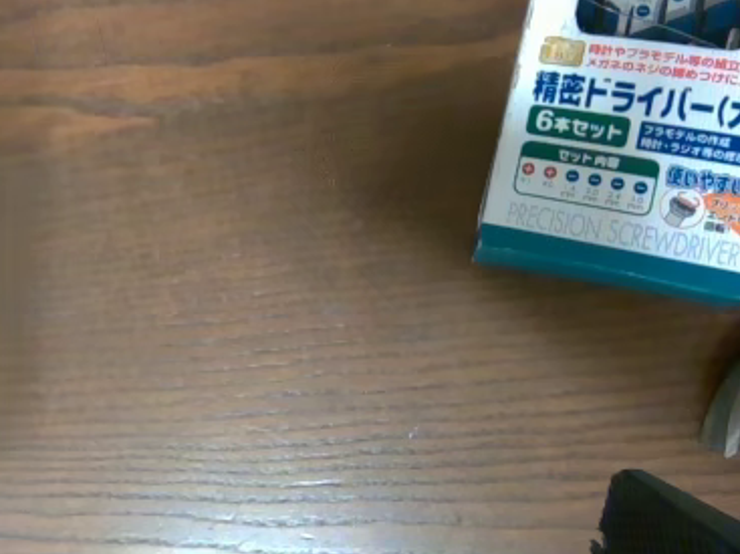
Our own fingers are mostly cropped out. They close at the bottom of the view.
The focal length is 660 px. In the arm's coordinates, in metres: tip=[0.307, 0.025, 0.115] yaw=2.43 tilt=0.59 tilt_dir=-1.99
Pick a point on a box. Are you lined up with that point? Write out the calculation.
Box: at (632, 176)
Spot straight below the gripper: (355, 441)
Offset right in the image: about 0.083 m
Offset up in the image: about 0.080 m
Image right, in the arm's axes = (cos(yaw), sin(yaw)) = (cos(2.43), sin(2.43)) = (-0.757, 0.653)
Image up, in the arm's axes = (-sin(yaw), cos(yaw)) = (-0.653, -0.757)
Move = offset right * image right + offset up * image up = 0.083 * (-0.757, 0.653) + 0.080 * (-0.653, -0.757) = (-0.115, -0.006) m
New position = tip + move = (0.307, 0.025) + (-0.115, -0.006) = (0.192, 0.019) m
Length of the move = sqrt((-0.115)^2 + (-0.006)^2) = 0.115 m
Lined up (within 0.02 m)? 0.115 >= 0.02, so no
